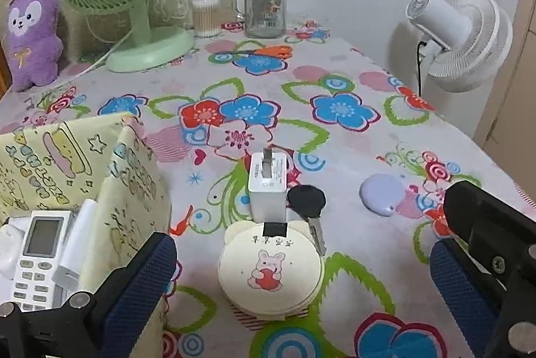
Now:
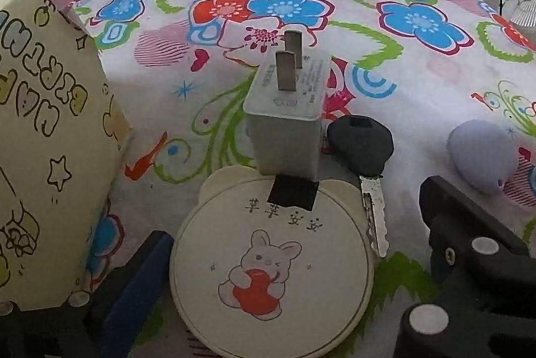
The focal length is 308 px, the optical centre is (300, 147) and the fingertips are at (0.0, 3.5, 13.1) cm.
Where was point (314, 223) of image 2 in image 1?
[289, 243]
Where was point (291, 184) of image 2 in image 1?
[272, 225]
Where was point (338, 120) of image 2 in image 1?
[293, 188]
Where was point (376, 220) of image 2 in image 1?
[319, 238]
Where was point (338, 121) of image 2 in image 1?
[293, 189]
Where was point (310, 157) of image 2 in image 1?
[282, 210]
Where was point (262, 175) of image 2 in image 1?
[256, 223]
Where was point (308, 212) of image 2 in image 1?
[285, 238]
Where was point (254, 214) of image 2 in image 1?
[257, 243]
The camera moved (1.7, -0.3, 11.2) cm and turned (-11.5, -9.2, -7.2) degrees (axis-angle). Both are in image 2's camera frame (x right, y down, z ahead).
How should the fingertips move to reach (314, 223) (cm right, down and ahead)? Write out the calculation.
In image 1: (289, 243)
Lens distortion: too large to triangulate
Estimated depth ~ 11.2 cm
Right of the camera = (x - centre x) * depth / focal length = (314 - 300) * 11.2 / 308 = 0.5 cm
Down from the camera = (y - centre y) * depth / focal length = (223 - 147) * 11.2 / 308 = 2.8 cm
From the fingertips = (right, down, depth) - fingertips = (0.5, 2.8, 11.2) - (0.0, 3.5, 13.1) = (0.5, -0.7, -1.9) cm
Between the fingers? maybe
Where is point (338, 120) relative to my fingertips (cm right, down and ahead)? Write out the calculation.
In image 1: (293, 188)
Lens distortion: small
Corrected for the turn = (293, 188) rotated by (11.5, 9.2, 7.2) degrees = (341, 128)
Parallax in y = 128 - 120 = 8 px, too small to triangulate
Estimated depth ~ 14.7 cm
Right of the camera = (x - centre x) * depth / focal length = (338 - 300) * 14.7 / 308 = 1.8 cm
Down from the camera = (y - centre y) * depth / focal length = (120 - 147) * 14.7 / 308 = -1.3 cm
From the fingertips = (right, down, depth) - fingertips = (1.8, -1.3, 14.7) - (0.0, 3.5, 13.1) = (1.8, -4.8, 1.6) cm
Between the fingers? no
